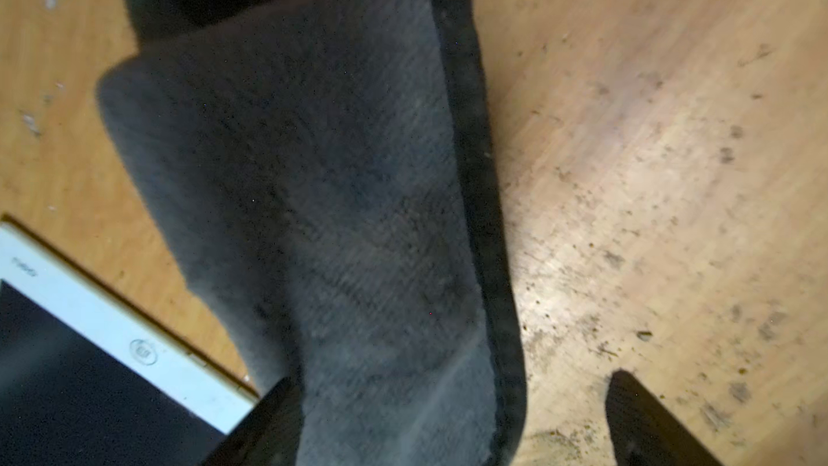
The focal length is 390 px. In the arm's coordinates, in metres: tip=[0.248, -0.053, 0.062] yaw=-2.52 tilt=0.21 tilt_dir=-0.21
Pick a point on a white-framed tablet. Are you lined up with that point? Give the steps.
White-framed tablet: pixel (88, 412)
Going straight down, the gripper lands at: (461, 273)
Error right in the picture ≈ -0.190 m
Error up in the picture ≈ -0.093 m
Picture right, in the arm's axes = (cos(yaw), sin(yaw)) = (cos(-2.52), sin(-2.52)) = (-0.813, -0.582)
Picture up, in the arm's axes = (-sin(yaw), cos(yaw)) = (0.582, -0.813)
Move = error right * picture right + error up * picture up = -0.190 * (-0.813, -0.582) + (-0.093) * (0.582, -0.813) = (0.100, 0.186) m
Target = tip + move = (0.248, -0.053) + (0.100, 0.186) = (0.348, 0.133) m
Distance to move = sqrt(0.100^2 + 0.186^2) = 0.211 m
Lined up (within 0.02 m)? 0.211 >= 0.02, so no
